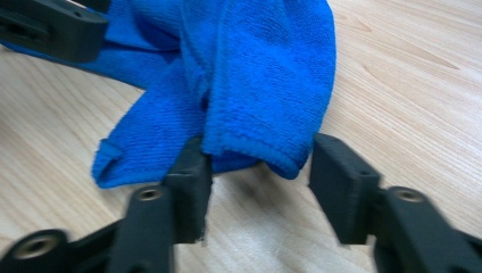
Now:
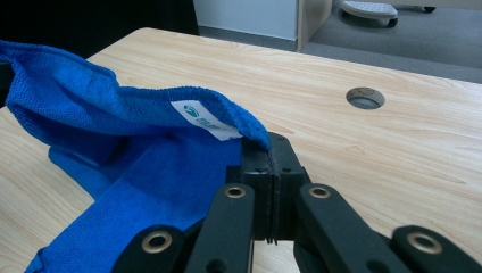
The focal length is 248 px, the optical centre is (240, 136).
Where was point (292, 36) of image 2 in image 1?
out of view
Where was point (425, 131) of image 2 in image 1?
out of view
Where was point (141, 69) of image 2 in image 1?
out of view
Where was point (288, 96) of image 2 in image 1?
[434, 17]
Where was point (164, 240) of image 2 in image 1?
on the gripper
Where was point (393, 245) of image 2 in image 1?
on the gripper
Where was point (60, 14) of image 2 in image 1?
out of view
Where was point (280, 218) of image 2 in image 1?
on the gripper
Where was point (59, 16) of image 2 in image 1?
out of view
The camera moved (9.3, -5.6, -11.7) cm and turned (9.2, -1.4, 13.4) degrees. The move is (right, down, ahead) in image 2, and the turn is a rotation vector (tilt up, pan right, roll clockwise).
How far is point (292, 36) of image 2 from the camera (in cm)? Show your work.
Match in image 1: out of view, so can't triangulate
Estimated depth ≈ 151.5 cm
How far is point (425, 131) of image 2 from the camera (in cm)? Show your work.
Match in image 1: out of view, so can't triangulate
Estimated depth ≈ 28.9 cm
